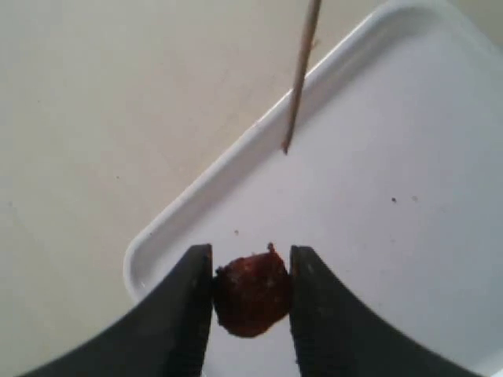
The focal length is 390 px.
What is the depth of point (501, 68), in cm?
19.1
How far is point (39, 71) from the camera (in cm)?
30.0
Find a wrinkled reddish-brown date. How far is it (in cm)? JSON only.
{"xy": [252, 288], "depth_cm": 11.3}
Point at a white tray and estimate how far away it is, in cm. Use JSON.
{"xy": [401, 117], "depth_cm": 21.2}
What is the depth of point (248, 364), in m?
0.251
